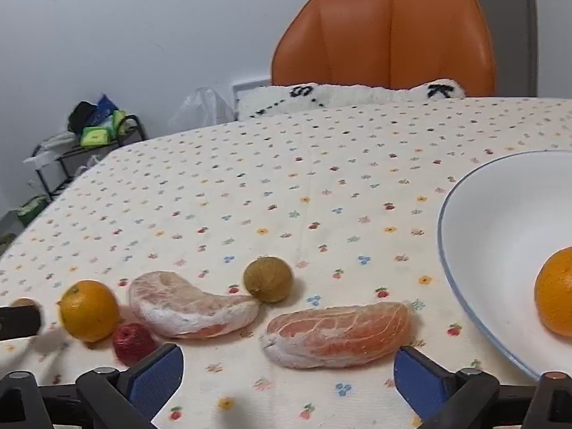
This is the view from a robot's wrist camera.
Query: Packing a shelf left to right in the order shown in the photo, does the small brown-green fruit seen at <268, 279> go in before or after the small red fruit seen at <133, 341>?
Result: after
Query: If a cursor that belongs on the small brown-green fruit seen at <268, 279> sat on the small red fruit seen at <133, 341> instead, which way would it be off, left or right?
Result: left
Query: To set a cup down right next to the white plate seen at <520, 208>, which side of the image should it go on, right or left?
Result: right
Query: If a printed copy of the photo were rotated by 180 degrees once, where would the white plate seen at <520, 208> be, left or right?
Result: left
